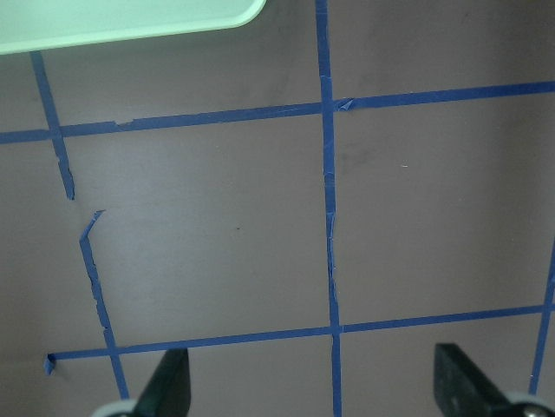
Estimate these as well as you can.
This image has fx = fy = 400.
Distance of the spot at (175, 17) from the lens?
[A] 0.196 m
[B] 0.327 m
B
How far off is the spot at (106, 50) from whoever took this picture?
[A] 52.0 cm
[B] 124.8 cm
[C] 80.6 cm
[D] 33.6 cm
D
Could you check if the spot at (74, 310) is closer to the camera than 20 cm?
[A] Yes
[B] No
B
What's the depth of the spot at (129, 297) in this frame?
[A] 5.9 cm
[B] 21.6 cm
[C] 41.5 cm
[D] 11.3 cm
C
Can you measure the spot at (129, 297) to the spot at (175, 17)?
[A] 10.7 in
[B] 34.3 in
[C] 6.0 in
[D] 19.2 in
A
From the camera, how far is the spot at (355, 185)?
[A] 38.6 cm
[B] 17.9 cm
A
